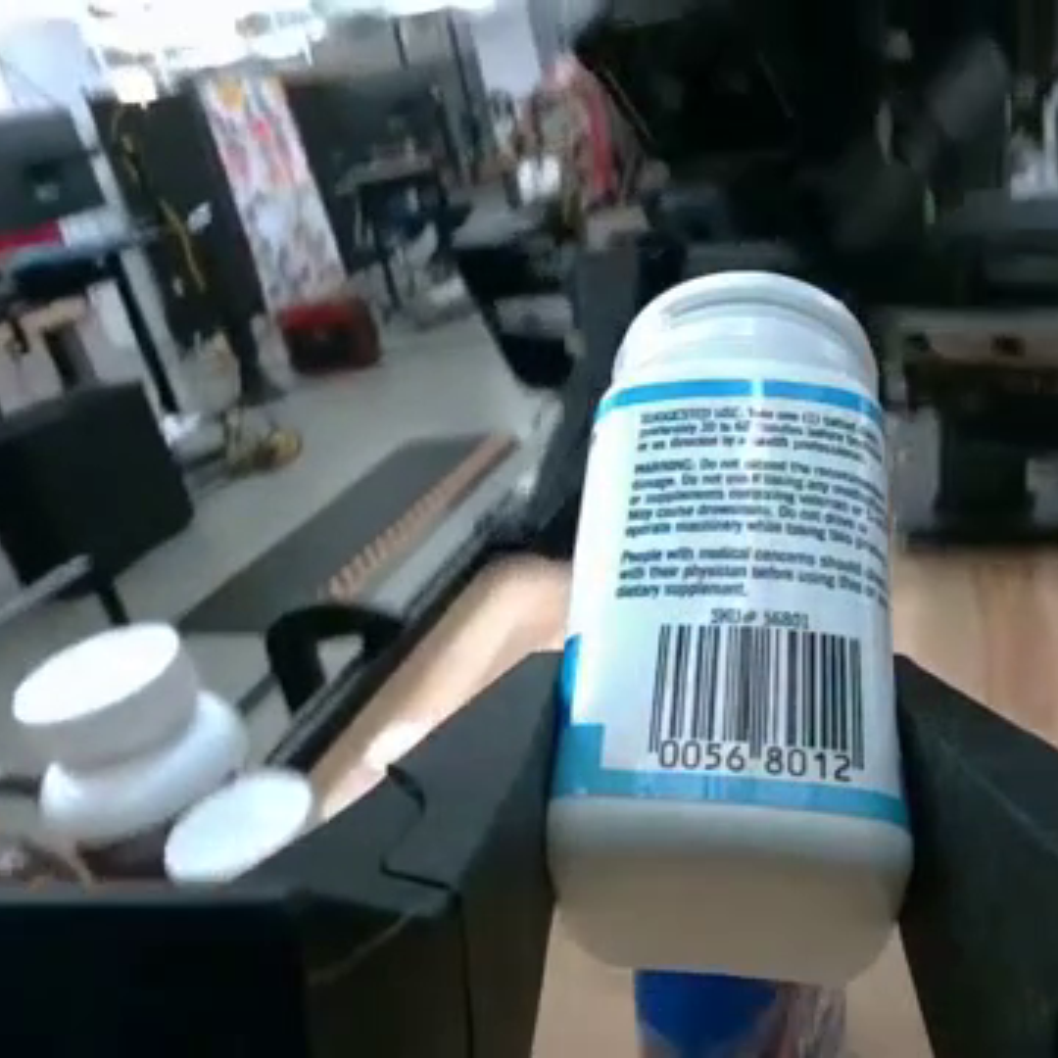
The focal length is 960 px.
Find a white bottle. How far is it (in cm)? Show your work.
Pixel: (742, 556)
Endpoints: (562, 664), (891, 664)
Span in pixels = 891 - 562 = 329 px
Physical span ≈ 3.2 cm
Distance = focal length × physical span / span in pixels = 960 × 3.2 / 329 = 9.3 cm
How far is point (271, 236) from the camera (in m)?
5.072
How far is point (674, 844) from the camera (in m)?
0.080
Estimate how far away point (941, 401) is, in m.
0.210
